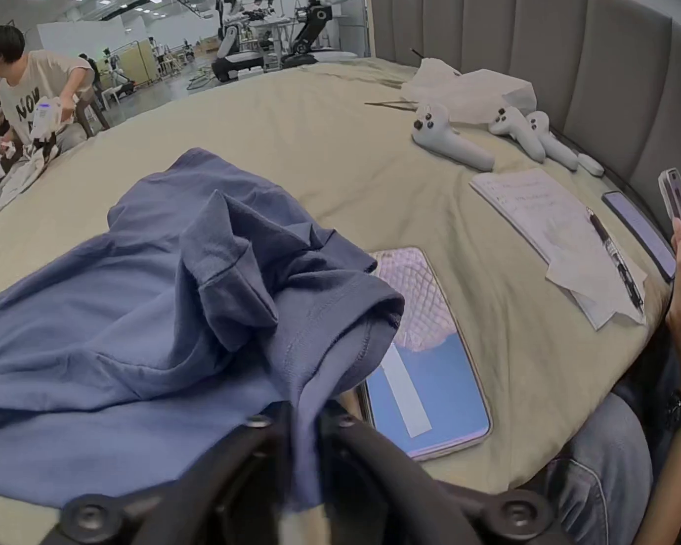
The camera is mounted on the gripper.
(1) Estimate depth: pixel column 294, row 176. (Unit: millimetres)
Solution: It's roughly 314mm from the lens.
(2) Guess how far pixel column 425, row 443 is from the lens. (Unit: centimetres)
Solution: The camera is 13.4cm from pixel column 425, row 443.
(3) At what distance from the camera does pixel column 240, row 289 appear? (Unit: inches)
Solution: It's about 4.4in away.
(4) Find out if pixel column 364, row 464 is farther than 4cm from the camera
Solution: yep
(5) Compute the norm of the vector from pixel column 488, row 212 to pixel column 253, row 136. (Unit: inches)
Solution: Around 14.2in.
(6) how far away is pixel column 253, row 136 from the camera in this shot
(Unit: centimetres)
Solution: Maybe 40.6cm.
